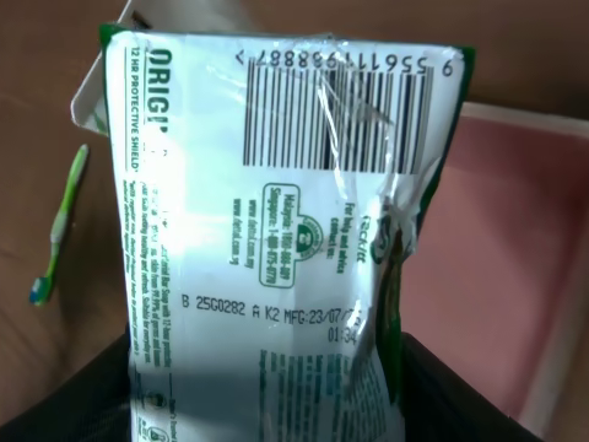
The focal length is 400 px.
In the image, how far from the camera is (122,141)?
0.064 metres

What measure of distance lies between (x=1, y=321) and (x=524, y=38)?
1.866ft

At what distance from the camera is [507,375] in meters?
0.231

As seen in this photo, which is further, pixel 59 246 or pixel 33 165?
pixel 33 165

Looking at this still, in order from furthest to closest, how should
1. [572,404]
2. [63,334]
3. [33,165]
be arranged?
[33,165]
[63,334]
[572,404]

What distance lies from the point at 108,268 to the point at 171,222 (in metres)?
0.359

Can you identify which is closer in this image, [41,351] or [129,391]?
[129,391]

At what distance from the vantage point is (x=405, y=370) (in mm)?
80

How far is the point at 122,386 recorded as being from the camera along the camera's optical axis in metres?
0.071

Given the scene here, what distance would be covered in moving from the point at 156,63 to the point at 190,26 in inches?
16.34

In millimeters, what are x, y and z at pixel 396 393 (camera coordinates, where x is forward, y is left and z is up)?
(76, -19, -32)

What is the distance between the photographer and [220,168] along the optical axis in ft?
0.213

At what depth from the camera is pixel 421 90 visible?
0.064 meters

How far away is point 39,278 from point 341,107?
44.0 cm

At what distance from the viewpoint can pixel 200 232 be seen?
0.067 metres

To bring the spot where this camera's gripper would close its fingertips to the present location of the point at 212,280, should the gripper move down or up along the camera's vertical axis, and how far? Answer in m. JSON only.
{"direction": "up", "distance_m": 0.024}

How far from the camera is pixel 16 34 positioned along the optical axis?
596 millimetres

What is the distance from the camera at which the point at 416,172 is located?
66mm

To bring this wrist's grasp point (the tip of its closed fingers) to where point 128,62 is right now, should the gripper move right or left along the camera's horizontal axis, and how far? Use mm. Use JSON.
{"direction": "left", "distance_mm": 20}

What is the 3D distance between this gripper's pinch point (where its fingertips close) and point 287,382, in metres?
0.024

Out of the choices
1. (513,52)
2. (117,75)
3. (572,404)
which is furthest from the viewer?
(513,52)

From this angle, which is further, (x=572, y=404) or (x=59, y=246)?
(x=59, y=246)

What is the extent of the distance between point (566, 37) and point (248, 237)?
0.967 feet

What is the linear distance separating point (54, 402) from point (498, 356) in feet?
0.785

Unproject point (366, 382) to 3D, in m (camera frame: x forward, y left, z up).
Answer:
(0.073, -0.013, -0.029)

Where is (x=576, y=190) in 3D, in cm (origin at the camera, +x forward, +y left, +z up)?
(24.1, -16.4, 1.8)

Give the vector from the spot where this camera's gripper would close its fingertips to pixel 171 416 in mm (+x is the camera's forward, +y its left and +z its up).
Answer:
(-22, 17, -2)
